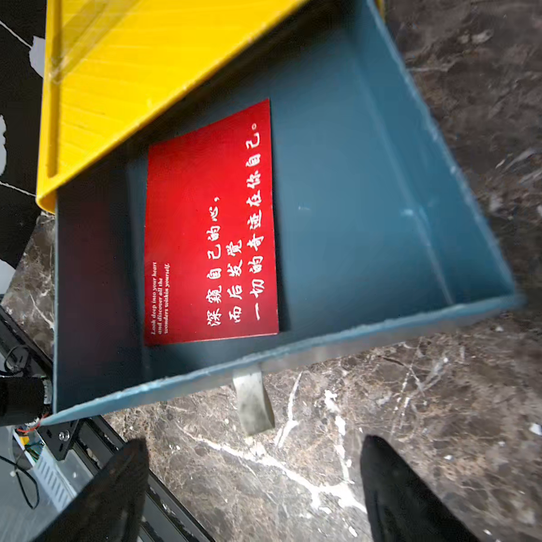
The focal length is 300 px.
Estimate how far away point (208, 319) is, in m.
0.184
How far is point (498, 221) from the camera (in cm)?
25.5
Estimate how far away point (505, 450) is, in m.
0.221
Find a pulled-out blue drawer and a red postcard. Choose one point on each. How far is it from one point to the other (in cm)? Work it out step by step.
Pulled-out blue drawer: pixel (394, 268), depth ≈ 14.3 cm
Red postcard: pixel (210, 224), depth ≈ 19.6 cm
Difference in the image plane ≈ 9.7 cm
Depth difference = 19.6 − 14.3 = 5.3 cm
Straight-line distance = √(difference in the image plane² + depth difference²) = √(9.7² + 5.3²) = 11.1 cm
